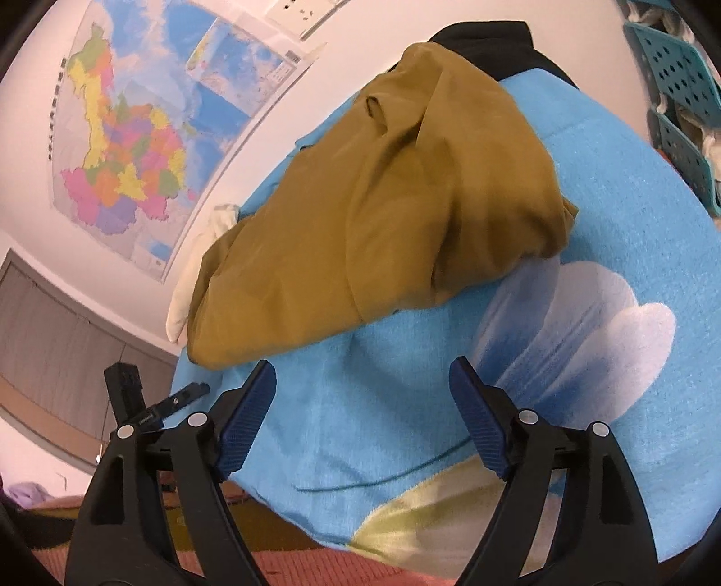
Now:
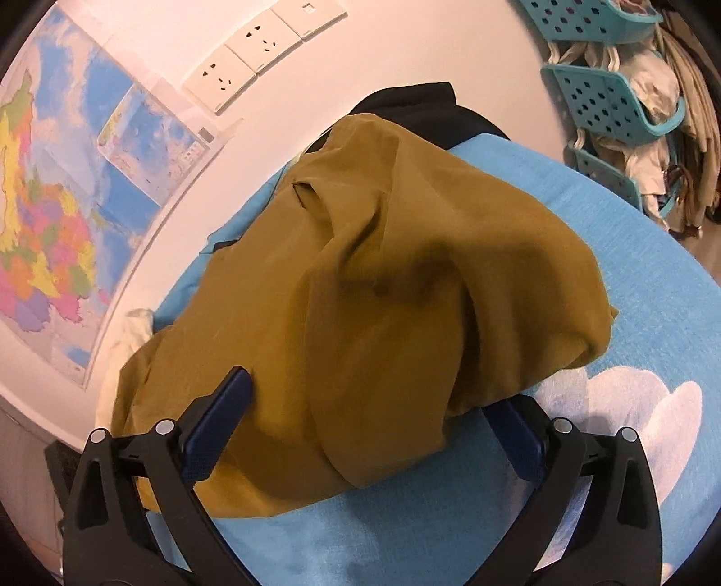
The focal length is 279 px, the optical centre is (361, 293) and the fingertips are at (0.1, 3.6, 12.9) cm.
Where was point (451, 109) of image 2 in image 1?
[515, 45]
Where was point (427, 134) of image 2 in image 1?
[483, 64]
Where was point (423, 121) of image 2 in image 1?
[483, 53]
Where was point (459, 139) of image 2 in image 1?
[512, 71]
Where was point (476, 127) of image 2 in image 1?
[531, 62]
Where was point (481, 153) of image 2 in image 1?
[526, 85]
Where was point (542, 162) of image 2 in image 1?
[578, 98]
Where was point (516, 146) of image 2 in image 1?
[562, 83]
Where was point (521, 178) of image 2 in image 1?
[553, 108]
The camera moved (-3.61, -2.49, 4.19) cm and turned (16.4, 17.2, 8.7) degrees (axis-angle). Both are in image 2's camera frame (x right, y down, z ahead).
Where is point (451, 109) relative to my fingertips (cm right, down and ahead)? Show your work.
Same point in image 1: (515, 45)
Lens distortion: too large to triangulate
Estimated depth ≈ 22.3 cm
Right of the camera ≈ 9.0 cm
Down from the camera ≈ -18.4 cm
Offset = (right, down, depth) - fingertips = (9.0, -18.4, 22.3) - (0.1, 3.6, 12.9) = (8.9, -22.0, 9.4) cm
Between the fingers? no
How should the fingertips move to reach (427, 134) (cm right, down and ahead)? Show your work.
Same point in image 1: (483, 64)
Lens distortion: too large to triangulate
Estimated depth ≈ 21.7 cm
Right of the camera ≈ 5.9 cm
Down from the camera ≈ -14.4 cm
Offset = (right, down, depth) - fingertips = (5.9, -14.4, 21.7) - (0.1, 3.6, 12.9) = (5.8, -18.0, 8.8) cm
Between the fingers? no
